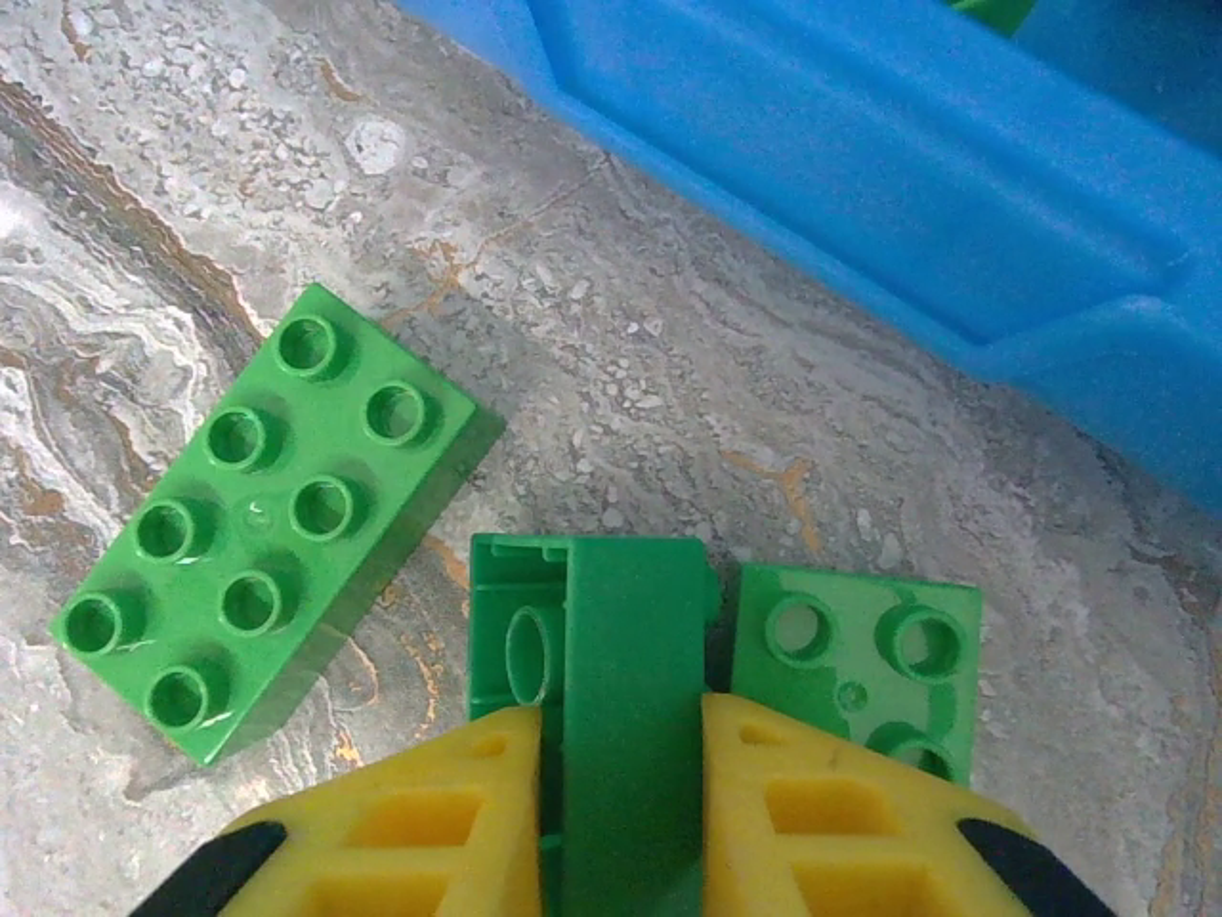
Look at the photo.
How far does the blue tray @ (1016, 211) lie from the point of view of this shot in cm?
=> From the viewpoint of this photo, the blue tray @ (1016, 211) is 6.8 centimetres away.
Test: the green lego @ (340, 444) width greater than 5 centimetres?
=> no
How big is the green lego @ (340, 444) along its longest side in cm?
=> The estimated length of the green lego @ (340, 444) is 6.0 centimetres.
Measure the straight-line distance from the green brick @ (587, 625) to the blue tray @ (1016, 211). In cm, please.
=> Straight-line distance, the green brick @ (587, 625) to the blue tray @ (1016, 211): 6.0 centimetres.
